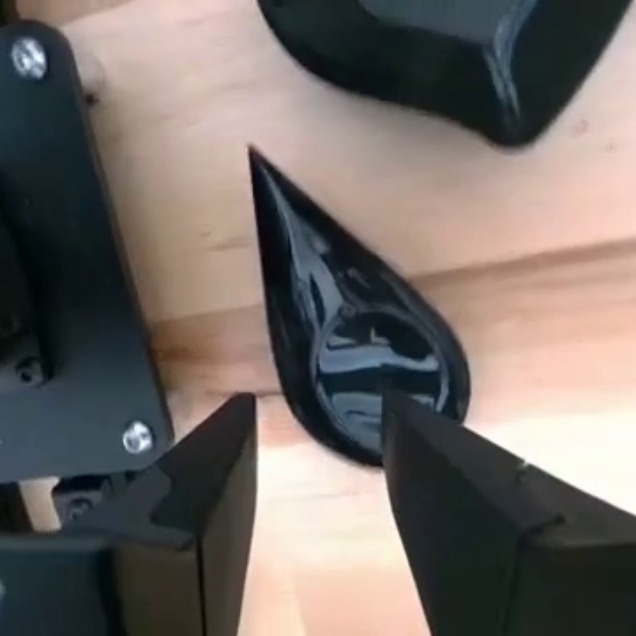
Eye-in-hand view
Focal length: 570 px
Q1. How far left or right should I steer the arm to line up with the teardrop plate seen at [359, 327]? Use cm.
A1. Right by 1.3 centimetres.

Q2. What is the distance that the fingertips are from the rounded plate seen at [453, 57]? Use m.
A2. 0.084 metres.

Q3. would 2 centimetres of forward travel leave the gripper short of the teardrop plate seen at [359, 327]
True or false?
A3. True.

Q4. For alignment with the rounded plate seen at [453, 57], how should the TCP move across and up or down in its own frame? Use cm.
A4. Right by 2.9 centimetres / up by 6.8 centimetres.

